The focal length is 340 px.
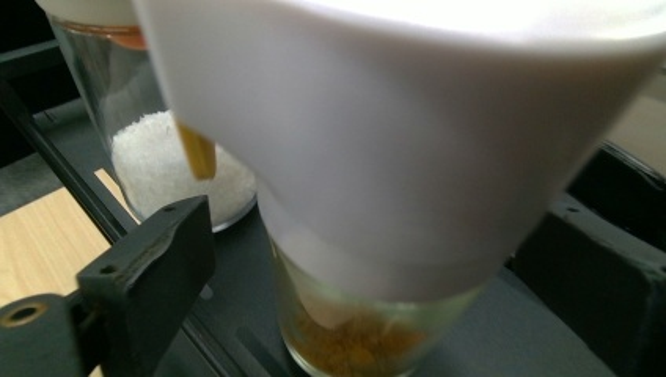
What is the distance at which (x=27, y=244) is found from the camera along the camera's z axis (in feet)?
1.601

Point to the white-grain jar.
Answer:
(186, 168)

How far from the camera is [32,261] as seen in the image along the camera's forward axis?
1.551 feet
